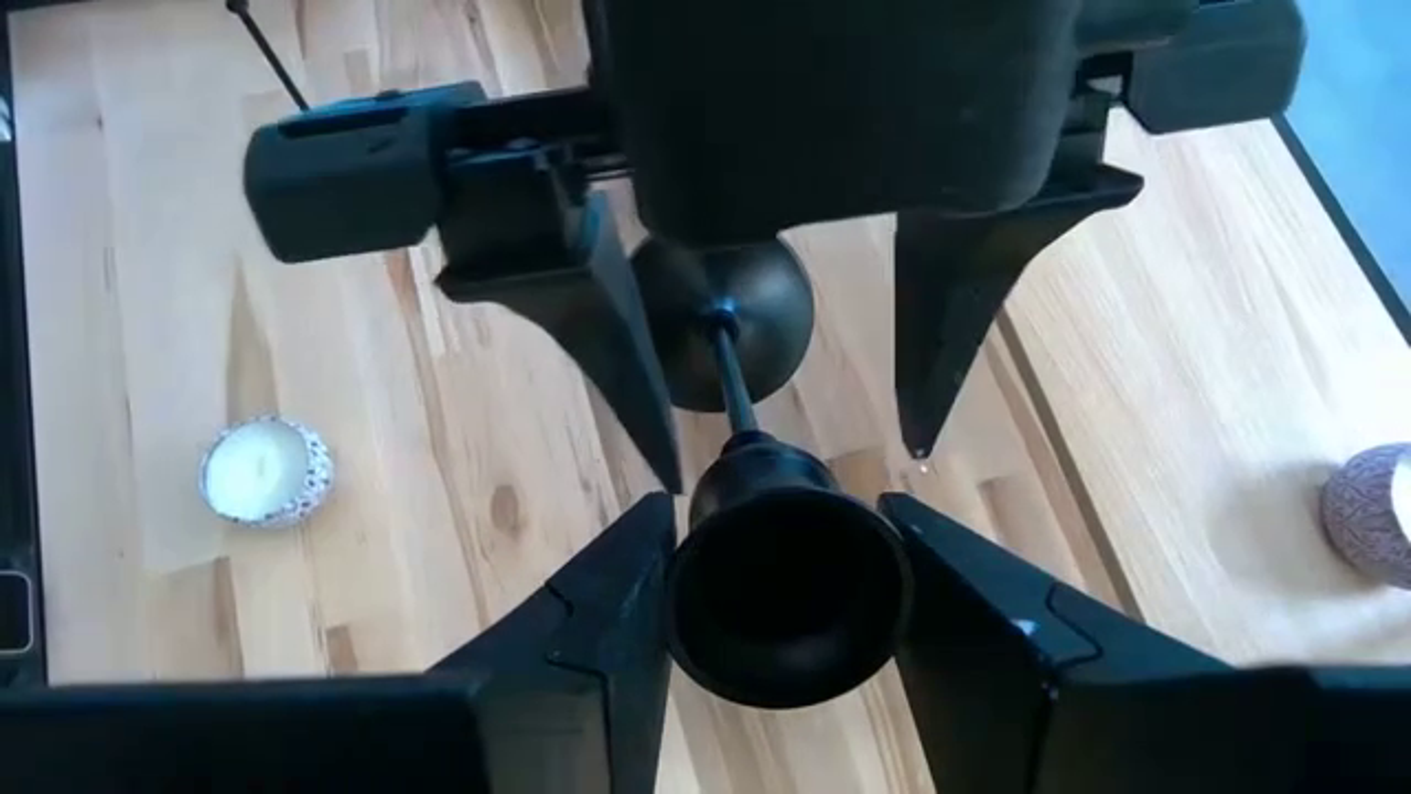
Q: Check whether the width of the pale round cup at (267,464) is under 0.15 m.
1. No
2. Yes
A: 2. Yes
